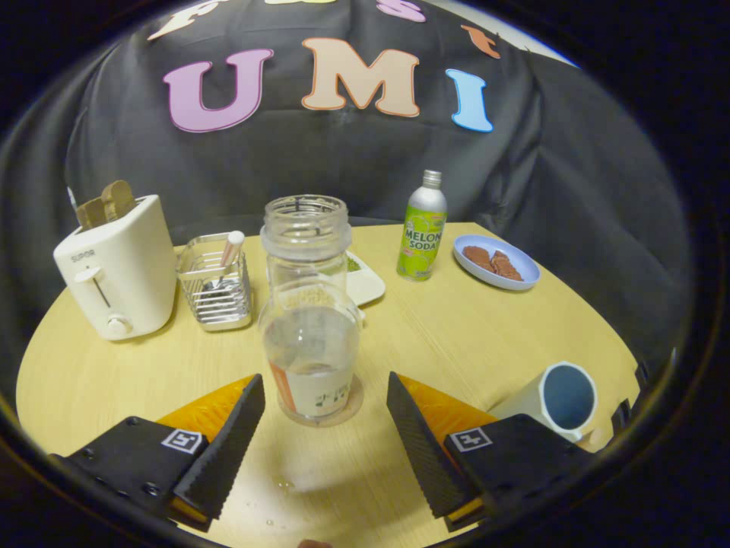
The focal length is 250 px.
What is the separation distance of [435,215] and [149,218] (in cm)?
38.6

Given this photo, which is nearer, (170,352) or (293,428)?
(293,428)

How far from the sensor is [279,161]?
1.756 feet

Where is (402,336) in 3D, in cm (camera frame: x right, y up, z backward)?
(4.7, -8.6, -29.0)

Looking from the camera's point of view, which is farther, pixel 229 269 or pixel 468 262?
pixel 468 262

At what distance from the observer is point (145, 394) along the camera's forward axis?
0.490 feet

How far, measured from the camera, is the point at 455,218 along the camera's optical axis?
0.786 metres

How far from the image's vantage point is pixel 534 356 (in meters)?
0.268

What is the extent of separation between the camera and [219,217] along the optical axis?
0.551 m

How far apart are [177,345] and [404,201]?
0.676m

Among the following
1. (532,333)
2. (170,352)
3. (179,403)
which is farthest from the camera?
(532,333)

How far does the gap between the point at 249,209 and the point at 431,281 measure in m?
0.481

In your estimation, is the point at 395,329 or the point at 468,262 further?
the point at 468,262

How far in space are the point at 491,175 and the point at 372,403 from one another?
2.877ft

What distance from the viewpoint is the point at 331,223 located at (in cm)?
10.0

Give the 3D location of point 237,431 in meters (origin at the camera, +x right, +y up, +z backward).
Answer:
(-0.053, -0.080, -0.078)

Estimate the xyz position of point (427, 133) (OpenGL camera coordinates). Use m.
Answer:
(0.198, 0.470, -0.606)

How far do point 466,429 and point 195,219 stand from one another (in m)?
0.704

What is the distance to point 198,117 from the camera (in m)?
0.386

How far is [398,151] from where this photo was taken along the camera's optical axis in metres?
0.614

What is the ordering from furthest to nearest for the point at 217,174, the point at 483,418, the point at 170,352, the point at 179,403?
the point at 217,174 → the point at 170,352 → the point at 179,403 → the point at 483,418

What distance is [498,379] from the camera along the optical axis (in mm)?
237

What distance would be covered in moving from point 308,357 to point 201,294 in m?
0.180
